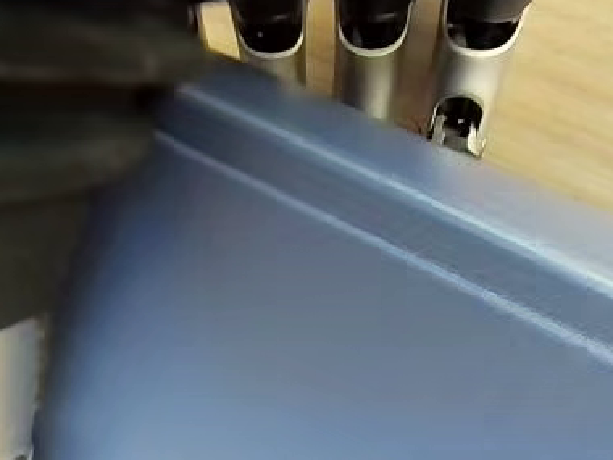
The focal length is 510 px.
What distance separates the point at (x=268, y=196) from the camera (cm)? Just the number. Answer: 8.8
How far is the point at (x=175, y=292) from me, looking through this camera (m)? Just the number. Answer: 0.097
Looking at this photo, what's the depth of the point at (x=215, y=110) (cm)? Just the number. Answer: 8.3
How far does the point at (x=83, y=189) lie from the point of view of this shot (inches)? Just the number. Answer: 2.8
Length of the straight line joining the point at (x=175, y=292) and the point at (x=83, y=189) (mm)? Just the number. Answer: 32
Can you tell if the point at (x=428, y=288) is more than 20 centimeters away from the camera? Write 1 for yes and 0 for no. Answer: 0
